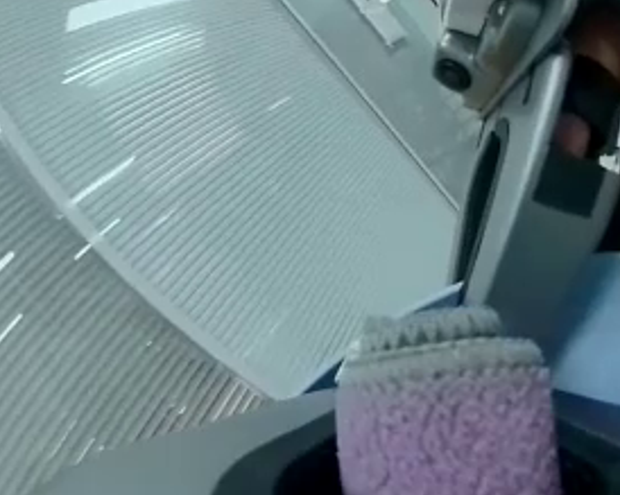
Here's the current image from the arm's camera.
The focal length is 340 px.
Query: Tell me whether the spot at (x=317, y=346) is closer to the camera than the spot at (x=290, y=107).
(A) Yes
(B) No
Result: A
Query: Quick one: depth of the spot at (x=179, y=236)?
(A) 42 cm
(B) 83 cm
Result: B
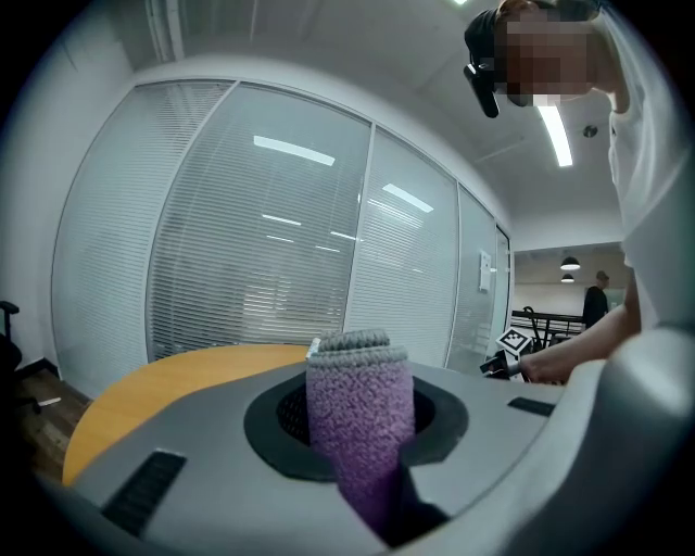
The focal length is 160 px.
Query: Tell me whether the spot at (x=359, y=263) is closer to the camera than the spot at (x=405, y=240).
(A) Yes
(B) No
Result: A
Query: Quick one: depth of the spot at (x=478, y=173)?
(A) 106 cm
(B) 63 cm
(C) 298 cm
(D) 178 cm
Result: D
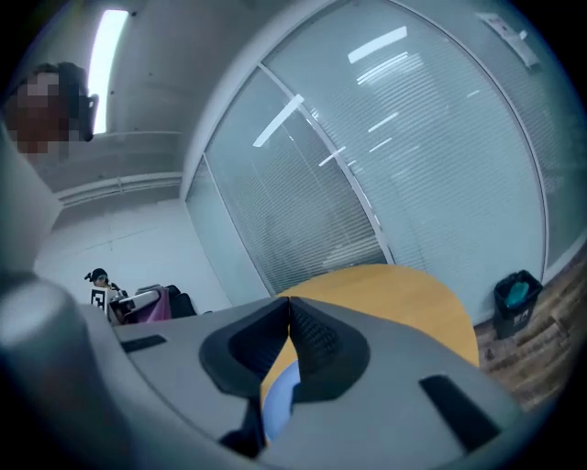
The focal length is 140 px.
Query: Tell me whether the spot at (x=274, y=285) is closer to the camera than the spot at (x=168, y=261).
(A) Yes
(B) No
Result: A
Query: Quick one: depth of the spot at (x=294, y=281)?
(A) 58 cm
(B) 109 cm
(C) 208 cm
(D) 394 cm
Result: B
